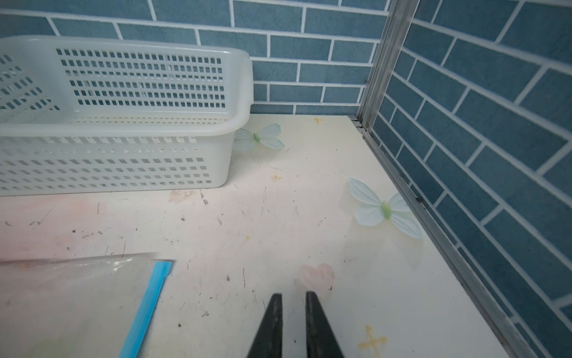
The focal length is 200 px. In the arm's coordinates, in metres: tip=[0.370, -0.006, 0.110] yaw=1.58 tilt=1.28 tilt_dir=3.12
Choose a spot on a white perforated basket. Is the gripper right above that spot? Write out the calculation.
White perforated basket: at (123, 161)
Spot straight below the gripper: (279, 351)
Offset right in the image ≈ -0.173 m
Offset up in the image ≈ 0.142 m
Image right, in the arm's axes = (cos(yaw), sin(yaw)) = (cos(1.58), sin(1.58)) = (-0.009, 1.000)
Image up, in the arm's axes = (-sin(yaw), cos(yaw)) = (-1.000, -0.009)
Move = offset right × image right + offset up × image up = -0.173 × (-0.009, 1.000) + 0.142 × (-1.000, -0.009) = (-0.140, -0.174) m
Target = tip + move = (0.370, -0.006) + (-0.140, -0.174) = (0.230, -0.180) m
Distance to move = √((-0.140)² + (-0.174)²) = 0.223 m
Lined up (within 0.02 m)? 0.223 ≥ 0.02, so no
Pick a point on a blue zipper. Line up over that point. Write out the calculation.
Blue zipper: at (149, 307)
Spot straight below the gripper: (279, 351)
Offset right in the image ≈ -0.114 m
Offset up in the image ≈ 0.028 m
Image right, in the arm's axes = (cos(yaw), sin(yaw)) = (cos(1.58), sin(1.58)) = (-0.009, 1.000)
Image up, in the arm's axes = (-sin(yaw), cos(yaw)) = (-1.000, -0.009)
Move = offset right × image right + offset up × image up = -0.114 × (-0.009, 1.000) + 0.028 × (-1.000, -0.009) = (-0.027, -0.114) m
Target = tip + move = (0.370, -0.006) + (-0.027, -0.114) = (0.343, -0.120) m
Distance to move = √((-0.027)² + (-0.114)²) = 0.117 m
Lined up to begin with (within 0.02 m)? 0.117 ≥ 0.02, so no
